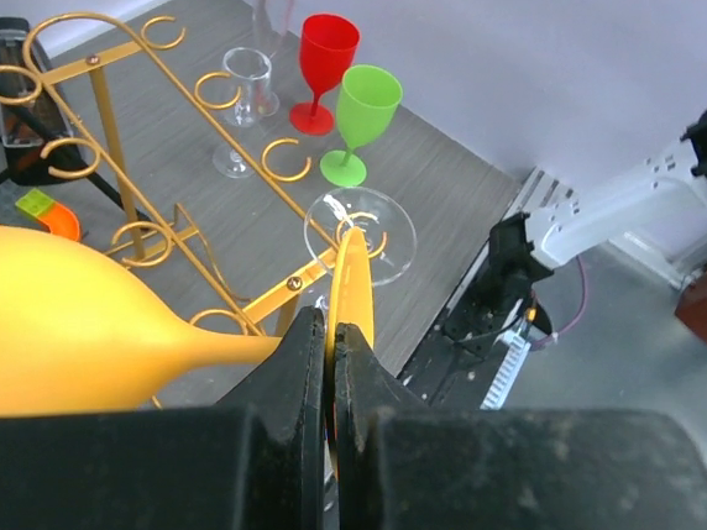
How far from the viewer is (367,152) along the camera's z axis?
87.5 cm

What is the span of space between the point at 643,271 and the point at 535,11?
0.453m

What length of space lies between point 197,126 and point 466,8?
0.459 metres

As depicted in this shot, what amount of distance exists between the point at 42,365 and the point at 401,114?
872 mm

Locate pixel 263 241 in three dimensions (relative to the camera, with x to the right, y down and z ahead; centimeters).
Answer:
(-12.4, -3.3, 73.4)

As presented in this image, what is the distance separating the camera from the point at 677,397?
0.773m

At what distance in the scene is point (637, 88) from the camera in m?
0.780

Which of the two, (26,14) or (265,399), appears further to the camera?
(26,14)

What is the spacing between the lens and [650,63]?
0.749 meters

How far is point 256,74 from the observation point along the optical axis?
26.89 inches

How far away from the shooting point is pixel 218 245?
712 mm

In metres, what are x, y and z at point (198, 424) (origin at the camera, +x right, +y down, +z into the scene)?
(-0.010, 0.010, 0.034)

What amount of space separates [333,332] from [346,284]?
2.8cm

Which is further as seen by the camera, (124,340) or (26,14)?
(26,14)

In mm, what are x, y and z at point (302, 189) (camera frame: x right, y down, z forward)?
(-77, -113, 800)

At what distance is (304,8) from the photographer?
0.991 meters

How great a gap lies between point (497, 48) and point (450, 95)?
0.123m

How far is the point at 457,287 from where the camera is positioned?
77.9cm

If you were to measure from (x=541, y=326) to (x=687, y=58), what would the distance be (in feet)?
1.357

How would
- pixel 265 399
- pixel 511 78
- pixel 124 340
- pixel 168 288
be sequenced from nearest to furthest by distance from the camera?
pixel 265 399, pixel 124 340, pixel 168 288, pixel 511 78

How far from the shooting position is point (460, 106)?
0.952m

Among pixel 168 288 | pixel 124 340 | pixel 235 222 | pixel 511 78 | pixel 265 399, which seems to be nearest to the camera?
pixel 265 399

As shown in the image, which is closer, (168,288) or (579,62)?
(168,288)
